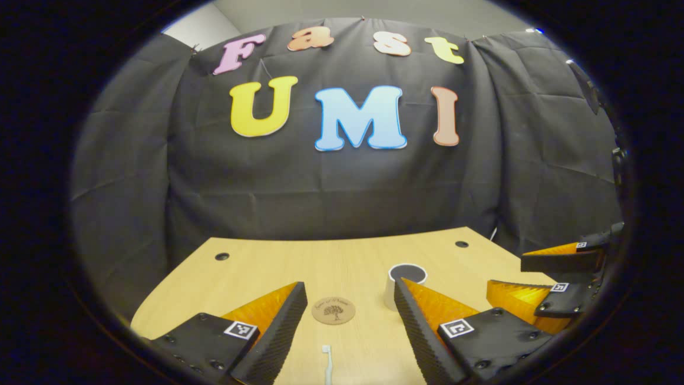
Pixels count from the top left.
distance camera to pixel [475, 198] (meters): 0.816
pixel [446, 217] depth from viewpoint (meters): 0.866
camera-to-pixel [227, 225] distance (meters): 0.848
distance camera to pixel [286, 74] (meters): 0.698
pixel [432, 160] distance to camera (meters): 0.795
